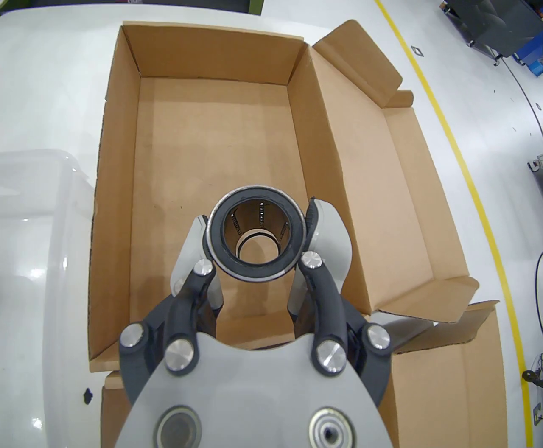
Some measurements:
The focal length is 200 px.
| larger camera distance the spot at pixel (424, 126) or the spot at pixel (178, 158) | The spot at pixel (424, 126). |
| larger camera distance the spot at pixel (230, 51) or the spot at pixel (85, 405) | The spot at pixel (230, 51). |
| larger camera distance the spot at pixel (164, 134) or the spot at pixel (474, 89) | The spot at pixel (474, 89). |
| the spot at pixel (424, 126) ↔ the spot at pixel (442, 194) distance | 57.8 inches. |
